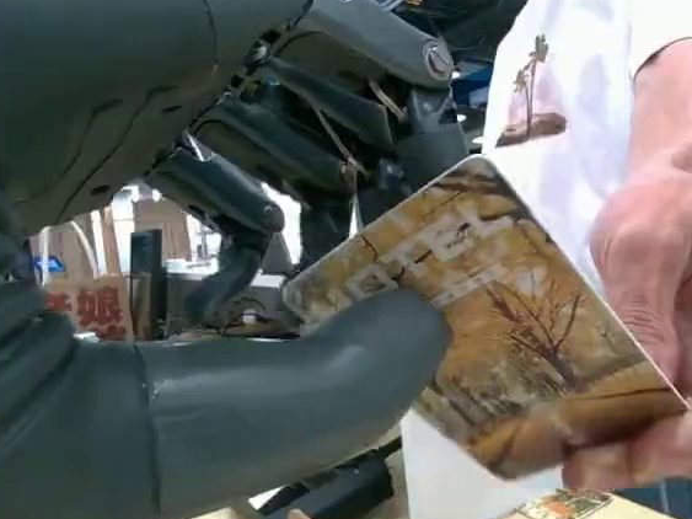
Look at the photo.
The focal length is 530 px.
1. camera to point (173, 284) longer than camera to point (425, 442)?
A: No B: Yes
B: Yes
2. Depth reading at point (267, 508)?
A: 17.3 cm B: 85.5 cm C: 29.4 cm D: 50.1 cm
D: 50.1 cm
3. What's the depth of point (435, 444) in this frame?
A: 44.0 cm B: 85.8 cm
A: 44.0 cm
4. Looking at this photo, what's the depth of point (561, 496)?
A: 50.0 cm B: 15.0 cm C: 27.4 cm D: 8.2 cm
A: 50.0 cm
5. Point (425, 442) and point (561, 496): distance?
A: 11.4 cm B: 7.1 cm C: 18.3 cm
C: 18.3 cm
6. Estimate the real-world distance between point (267, 508) and point (173, 284).
A: 45.5 cm B: 80.0 cm C: 25.8 cm
B: 80.0 cm
